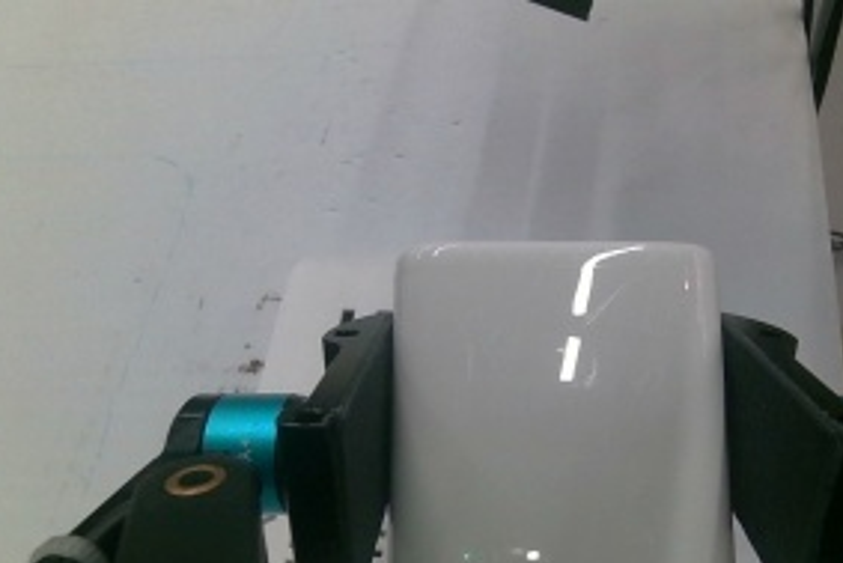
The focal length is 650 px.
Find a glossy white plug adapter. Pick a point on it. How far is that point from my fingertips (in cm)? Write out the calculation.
Where the fingertips would meet: pixel (549, 400), depth ≈ 11.4 cm
Glossy white plug adapter: pixel (561, 507), depth ≈ 9.0 cm
Ahead = object depth − fingertip depth = 9.0 − 11.4 = -2.4 cm
Right of the fingertips ≈ 0.0 cm
Down from the fingertips ≈ 1.3 cm
Distance = √(ahead² + right² + down²) = √((-2.4)² + 0.0² + 1.3²) = 2.7 cm
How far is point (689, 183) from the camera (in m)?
0.291
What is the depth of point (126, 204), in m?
0.330
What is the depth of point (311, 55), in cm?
36.0
